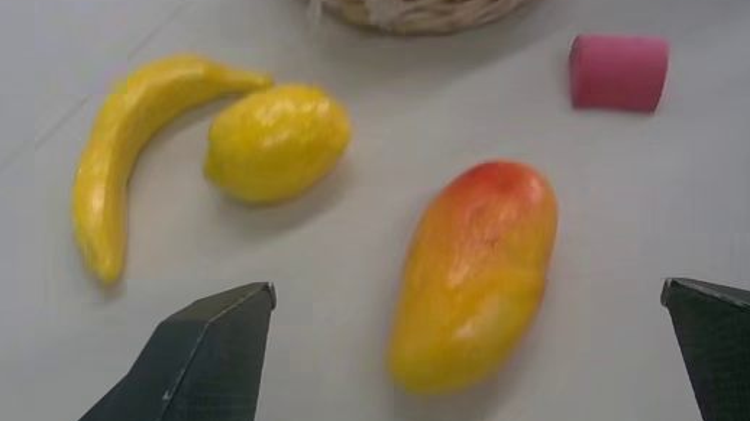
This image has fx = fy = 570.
The physical length of the mango comes to roughly 9.9 cm.
Measured across, the mango comes to 5.7 cm.
Relative to the camera, the mango sits at a depth of 21.5 cm.
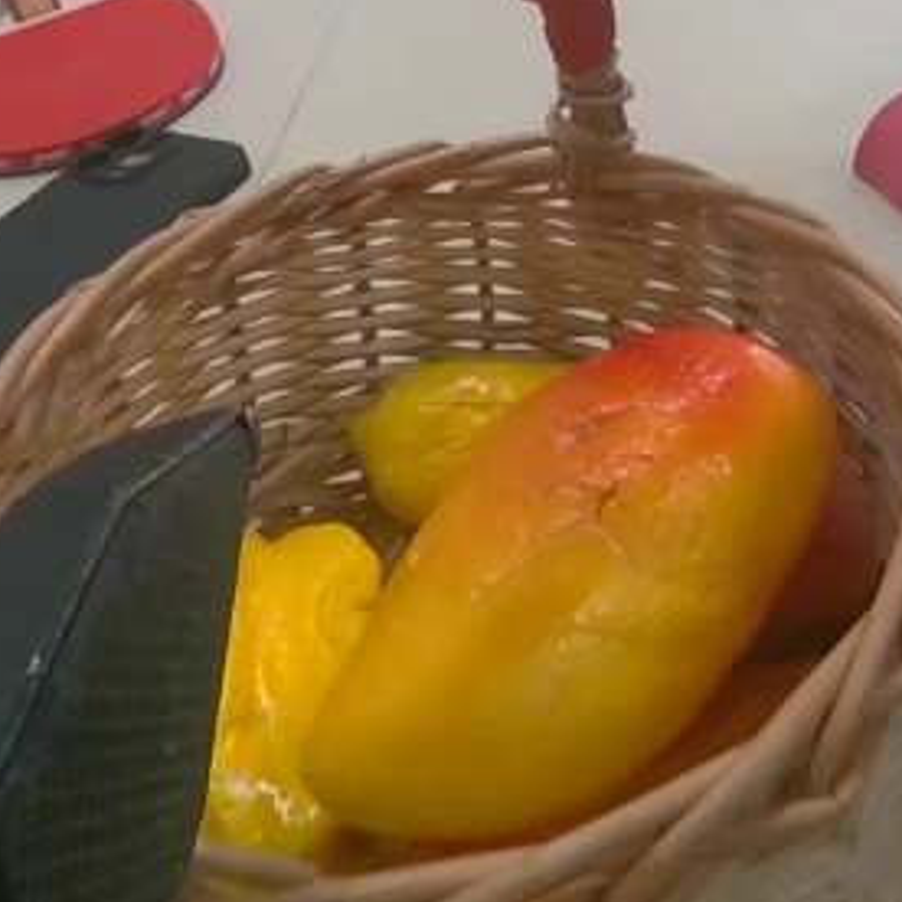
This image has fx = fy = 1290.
Relative to the camera, the mango sits at a depth of 21.9 cm.
